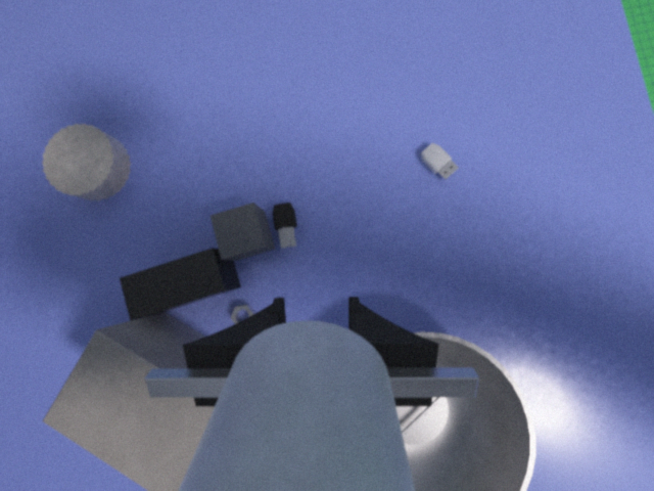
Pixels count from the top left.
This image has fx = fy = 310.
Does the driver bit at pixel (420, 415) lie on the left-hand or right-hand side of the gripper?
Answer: Right, as far as I can tell.
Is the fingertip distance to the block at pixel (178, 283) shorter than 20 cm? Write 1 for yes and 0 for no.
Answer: 1
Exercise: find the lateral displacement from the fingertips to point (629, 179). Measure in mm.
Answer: That's 241 mm to the right.
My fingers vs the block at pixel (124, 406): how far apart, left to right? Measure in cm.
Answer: I'd say 10.8 cm to the left.
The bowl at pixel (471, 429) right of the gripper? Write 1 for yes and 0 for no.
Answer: 1
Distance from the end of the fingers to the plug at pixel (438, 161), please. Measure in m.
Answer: The gap is 0.157 m.
